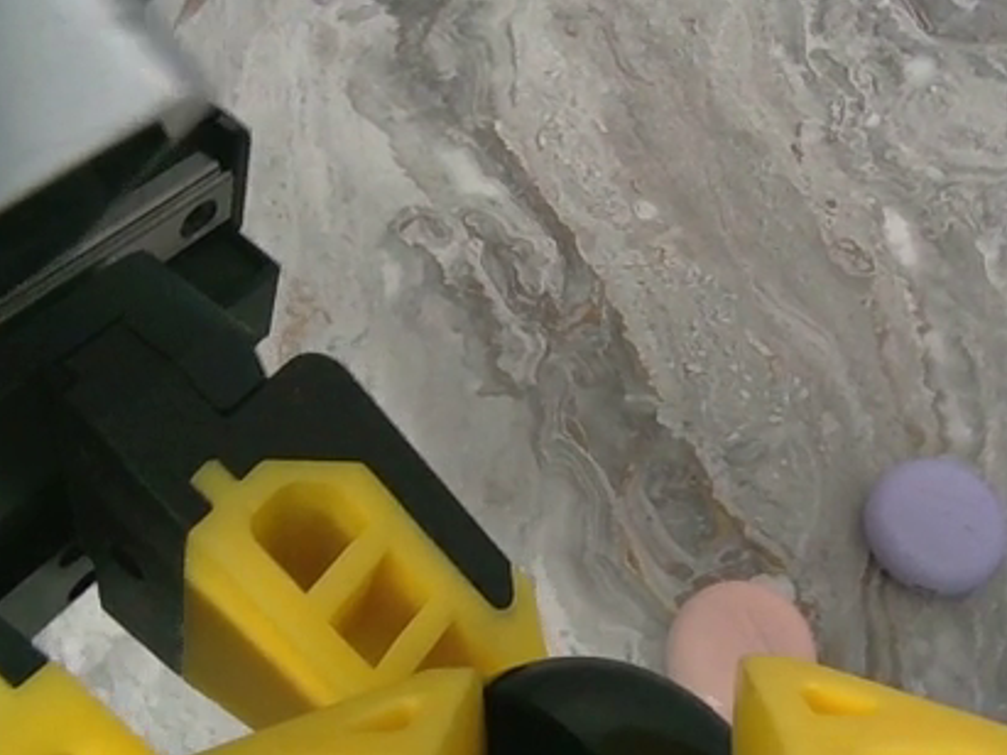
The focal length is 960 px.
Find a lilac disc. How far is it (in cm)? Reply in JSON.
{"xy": [934, 525], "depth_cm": 33.7}
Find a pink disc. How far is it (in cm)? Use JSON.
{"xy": [738, 633], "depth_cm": 31.6}
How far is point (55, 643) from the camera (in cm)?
32.2
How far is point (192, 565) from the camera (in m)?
0.102
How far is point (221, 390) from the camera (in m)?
0.105
